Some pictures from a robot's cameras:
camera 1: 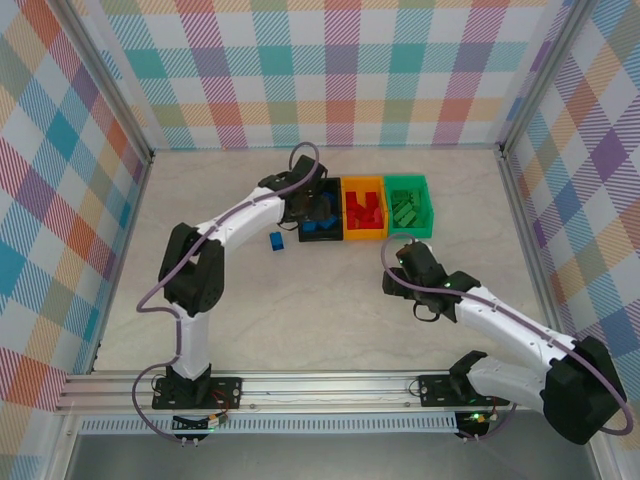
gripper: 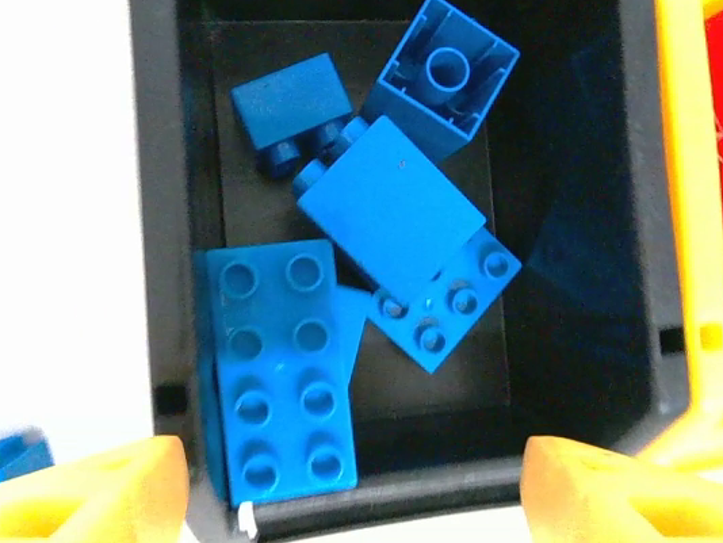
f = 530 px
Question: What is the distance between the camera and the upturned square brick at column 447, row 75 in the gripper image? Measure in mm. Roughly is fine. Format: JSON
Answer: {"result_mm": 162}

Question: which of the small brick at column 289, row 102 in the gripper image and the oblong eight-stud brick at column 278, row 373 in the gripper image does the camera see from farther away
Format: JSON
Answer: {"result": "small brick"}

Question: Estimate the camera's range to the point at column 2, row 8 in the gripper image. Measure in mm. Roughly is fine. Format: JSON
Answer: {"result_mm": 172}

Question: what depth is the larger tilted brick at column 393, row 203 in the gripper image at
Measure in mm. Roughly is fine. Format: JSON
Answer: {"result_mm": 138}

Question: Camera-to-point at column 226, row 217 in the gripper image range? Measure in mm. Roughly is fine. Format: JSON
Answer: {"result_mm": 181}

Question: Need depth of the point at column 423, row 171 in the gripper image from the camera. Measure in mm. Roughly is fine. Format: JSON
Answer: {"result_mm": 140}

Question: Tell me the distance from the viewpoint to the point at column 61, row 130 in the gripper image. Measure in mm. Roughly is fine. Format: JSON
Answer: {"result_mm": 175}

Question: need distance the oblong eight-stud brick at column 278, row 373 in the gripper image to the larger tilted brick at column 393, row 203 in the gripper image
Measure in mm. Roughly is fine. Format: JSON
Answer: {"result_mm": 52}

